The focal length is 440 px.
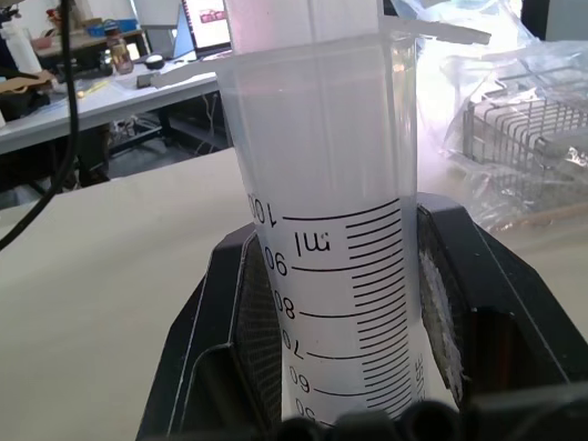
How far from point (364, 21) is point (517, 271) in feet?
0.152

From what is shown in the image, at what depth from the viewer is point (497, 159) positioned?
0.400 meters

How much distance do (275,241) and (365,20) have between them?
4.1cm

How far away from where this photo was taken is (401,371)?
92 mm

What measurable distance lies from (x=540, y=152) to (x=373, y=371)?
12.84 inches

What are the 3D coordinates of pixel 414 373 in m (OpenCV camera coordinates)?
(0.026, 0.033, 0.096)

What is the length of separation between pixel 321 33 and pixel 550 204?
1.155 feet

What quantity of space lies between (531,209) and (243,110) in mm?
353

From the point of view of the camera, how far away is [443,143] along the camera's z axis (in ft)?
1.560

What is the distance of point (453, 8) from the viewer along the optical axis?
1.504 ft

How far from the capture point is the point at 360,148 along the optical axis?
72 mm

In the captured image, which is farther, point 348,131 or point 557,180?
point 557,180

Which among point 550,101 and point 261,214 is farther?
point 550,101

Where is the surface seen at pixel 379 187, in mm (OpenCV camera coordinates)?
(15, -6, 75)

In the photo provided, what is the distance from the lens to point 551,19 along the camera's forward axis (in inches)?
32.72

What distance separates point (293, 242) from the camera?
0.257 ft

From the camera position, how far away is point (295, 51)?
0.217 feet

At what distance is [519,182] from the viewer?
0.360 metres

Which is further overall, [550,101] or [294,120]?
[550,101]

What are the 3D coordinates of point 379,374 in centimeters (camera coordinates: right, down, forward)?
(1.7, 3.1, 9.0)
